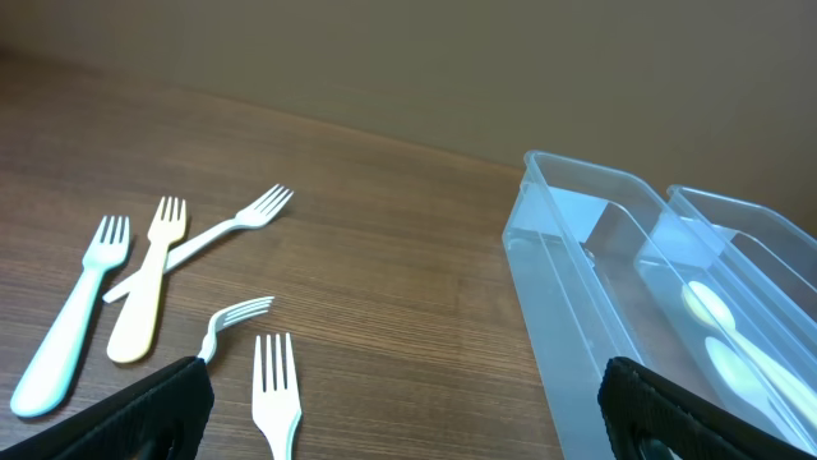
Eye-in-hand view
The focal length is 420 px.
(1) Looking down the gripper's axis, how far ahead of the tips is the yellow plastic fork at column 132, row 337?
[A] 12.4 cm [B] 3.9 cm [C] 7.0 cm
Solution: A
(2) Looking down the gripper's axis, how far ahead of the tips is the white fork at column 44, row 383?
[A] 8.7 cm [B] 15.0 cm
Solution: A
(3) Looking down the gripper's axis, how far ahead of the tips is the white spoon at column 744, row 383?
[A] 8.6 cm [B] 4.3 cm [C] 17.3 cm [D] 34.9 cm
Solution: C
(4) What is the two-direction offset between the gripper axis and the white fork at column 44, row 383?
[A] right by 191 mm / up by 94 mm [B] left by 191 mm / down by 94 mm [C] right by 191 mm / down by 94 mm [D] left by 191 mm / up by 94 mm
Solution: B
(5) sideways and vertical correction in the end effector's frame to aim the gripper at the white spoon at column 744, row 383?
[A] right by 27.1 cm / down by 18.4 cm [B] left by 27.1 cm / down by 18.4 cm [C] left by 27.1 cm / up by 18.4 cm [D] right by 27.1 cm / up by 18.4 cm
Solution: A
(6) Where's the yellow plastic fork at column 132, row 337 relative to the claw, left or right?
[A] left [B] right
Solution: A
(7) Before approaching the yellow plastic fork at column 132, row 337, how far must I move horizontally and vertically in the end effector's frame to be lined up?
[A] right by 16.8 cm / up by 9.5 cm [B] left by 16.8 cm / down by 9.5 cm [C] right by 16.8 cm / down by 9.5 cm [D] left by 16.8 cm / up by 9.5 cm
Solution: B
